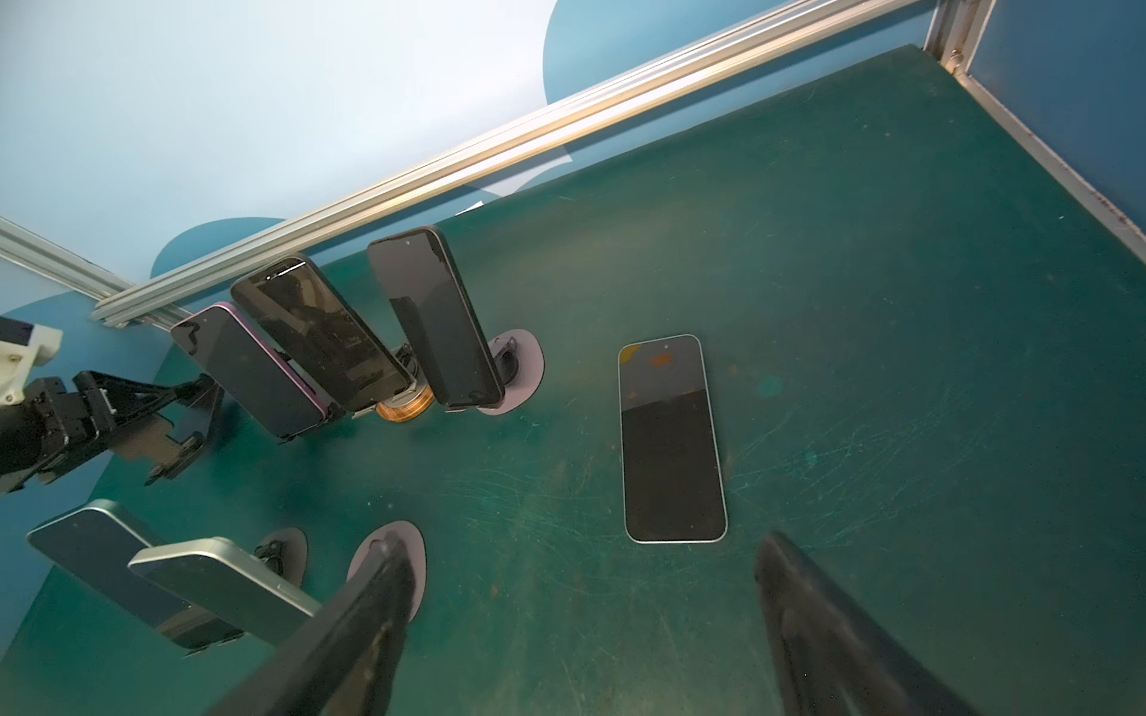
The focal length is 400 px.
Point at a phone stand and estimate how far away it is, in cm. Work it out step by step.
Location: (515, 349)
Endpoints: (506, 412), (521, 329)
Size in the image = sqrt((521 - 506)^2 + (412 - 329)^2) = 84 px
Physical size ≈ 8.2 cm
Depth = focal length * physical size / size in the image = 400 * 8.2 / 84 = 39.0 cm
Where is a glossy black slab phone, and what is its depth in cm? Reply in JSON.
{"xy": [288, 296], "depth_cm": 33.4}
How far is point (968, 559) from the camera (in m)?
0.22
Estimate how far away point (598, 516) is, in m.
0.30
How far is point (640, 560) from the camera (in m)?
0.28
